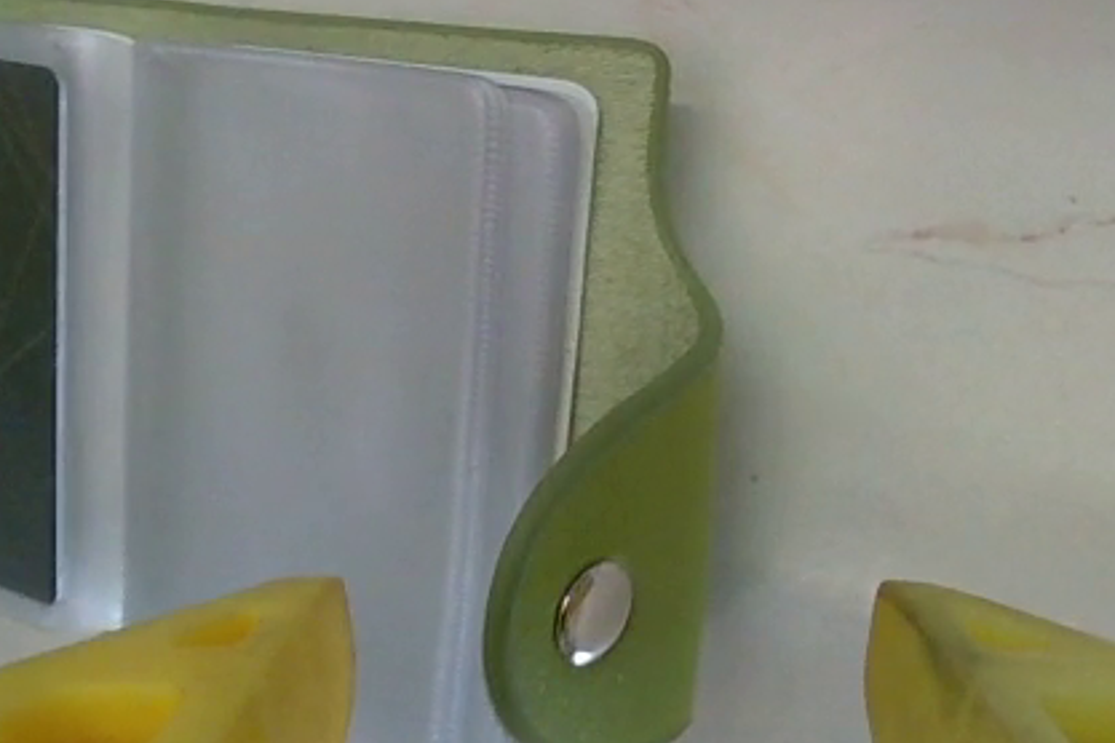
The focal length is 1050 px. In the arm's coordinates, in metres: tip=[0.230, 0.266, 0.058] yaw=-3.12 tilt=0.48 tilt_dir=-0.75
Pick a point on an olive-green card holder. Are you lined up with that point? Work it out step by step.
Olive-green card holder: pixel (640, 418)
Spot straight below the gripper: (693, 525)
Error right in the image ≈ -0.005 m
Error up in the image ≈ 0.013 m
Image right, in the arm's axes = (cos(yaw), sin(yaw)) = (cos(-3.12), sin(-3.12)) = (-1.000, -0.022)
Image up, in the arm's axes = (-sin(yaw), cos(yaw)) = (0.022, -1.000)
Move = error right × image right + error up × image up = -0.005 × (-1.000, -0.022) + 0.013 × (0.022, -1.000) = (0.005, -0.013) m
Target = tip + move = (0.230, 0.266) + (0.005, -0.013) = (0.235, 0.253) m
Length of the move = √(0.005² + (-0.013)²) = 0.014 m
Lined up (within 0.02 m)? 0.014 < 0.02, so yes
